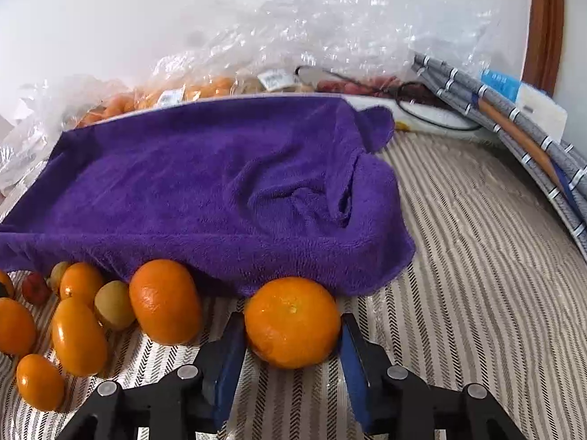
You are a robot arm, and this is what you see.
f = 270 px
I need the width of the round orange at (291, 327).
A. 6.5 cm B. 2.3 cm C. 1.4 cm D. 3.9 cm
D
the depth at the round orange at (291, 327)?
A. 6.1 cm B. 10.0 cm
B
